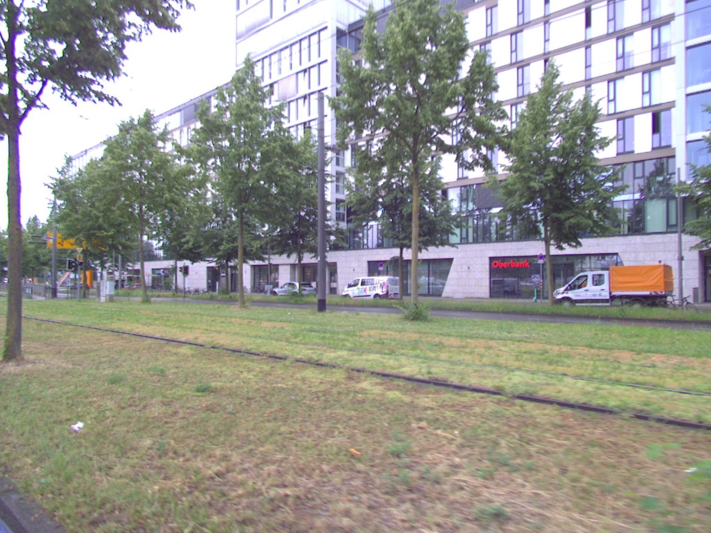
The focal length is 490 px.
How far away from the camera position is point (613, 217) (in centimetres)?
2280

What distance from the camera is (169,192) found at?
100.0ft

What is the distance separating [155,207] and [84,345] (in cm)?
1953

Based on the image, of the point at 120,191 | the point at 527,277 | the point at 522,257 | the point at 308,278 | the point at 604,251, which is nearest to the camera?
the point at 120,191

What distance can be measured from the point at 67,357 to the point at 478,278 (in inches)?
1437

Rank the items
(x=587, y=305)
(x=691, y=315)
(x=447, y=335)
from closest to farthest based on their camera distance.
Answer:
(x=447, y=335) → (x=691, y=315) → (x=587, y=305)

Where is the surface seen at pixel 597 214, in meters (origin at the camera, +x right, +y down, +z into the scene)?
(11.38, -2.38, 22.78)

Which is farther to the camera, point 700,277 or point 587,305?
point 700,277

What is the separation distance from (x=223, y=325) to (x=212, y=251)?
34371 mm

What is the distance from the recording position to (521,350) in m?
9.30

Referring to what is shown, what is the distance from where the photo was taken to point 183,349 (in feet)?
33.2

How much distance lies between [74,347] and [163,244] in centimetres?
4493

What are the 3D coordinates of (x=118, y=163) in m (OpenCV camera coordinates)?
(-13.09, -5.55, 27.83)

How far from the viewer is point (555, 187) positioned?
23514 millimetres

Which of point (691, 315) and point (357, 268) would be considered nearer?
point (691, 315)

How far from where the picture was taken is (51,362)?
8616mm

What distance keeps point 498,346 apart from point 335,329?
5.22 meters

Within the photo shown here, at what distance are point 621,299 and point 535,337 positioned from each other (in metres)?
16.5

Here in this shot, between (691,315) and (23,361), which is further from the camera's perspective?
(691,315)

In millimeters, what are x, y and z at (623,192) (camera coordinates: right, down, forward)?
(12255, -3291, 22132)

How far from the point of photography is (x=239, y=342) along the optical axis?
35.0ft

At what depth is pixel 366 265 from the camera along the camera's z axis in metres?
51.4

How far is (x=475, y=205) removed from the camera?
42773 mm
